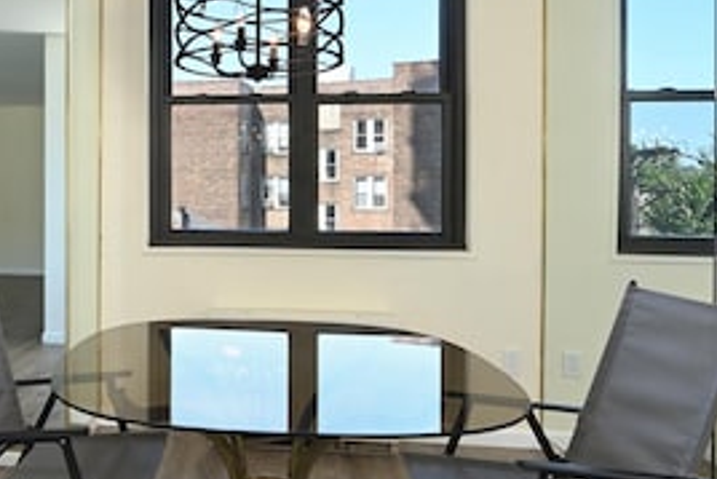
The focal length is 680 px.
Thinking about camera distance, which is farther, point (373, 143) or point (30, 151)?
point (373, 143)

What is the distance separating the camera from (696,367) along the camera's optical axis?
2075mm

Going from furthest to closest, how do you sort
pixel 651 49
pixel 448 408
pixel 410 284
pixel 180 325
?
1. pixel 410 284
2. pixel 651 49
3. pixel 180 325
4. pixel 448 408

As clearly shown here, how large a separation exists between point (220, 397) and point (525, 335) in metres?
2.17

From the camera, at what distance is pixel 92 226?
10.3 feet

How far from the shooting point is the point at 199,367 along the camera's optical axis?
2.04 m

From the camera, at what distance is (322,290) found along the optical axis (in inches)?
138

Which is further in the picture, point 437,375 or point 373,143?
point 373,143

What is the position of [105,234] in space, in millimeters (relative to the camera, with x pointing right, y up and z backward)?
(-1304, 21, -3298)

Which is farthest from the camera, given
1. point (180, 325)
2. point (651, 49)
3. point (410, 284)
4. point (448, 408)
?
point (410, 284)

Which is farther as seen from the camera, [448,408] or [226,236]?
[226,236]

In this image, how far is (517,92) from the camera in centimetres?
358

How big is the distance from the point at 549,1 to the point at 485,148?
75cm

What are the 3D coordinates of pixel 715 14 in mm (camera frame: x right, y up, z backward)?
(1129, 769, -2666)

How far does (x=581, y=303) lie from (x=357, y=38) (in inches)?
64.1

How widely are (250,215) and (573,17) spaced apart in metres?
1.74

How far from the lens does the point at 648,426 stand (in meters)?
2.10

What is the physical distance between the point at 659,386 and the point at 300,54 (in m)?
1.44

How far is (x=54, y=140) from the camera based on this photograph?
112 inches

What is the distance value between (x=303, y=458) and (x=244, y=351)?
0.51 m

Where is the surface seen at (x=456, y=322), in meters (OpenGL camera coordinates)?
(0.41, -0.39, -3.61)

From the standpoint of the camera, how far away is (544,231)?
143 inches

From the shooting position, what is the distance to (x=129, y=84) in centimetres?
329
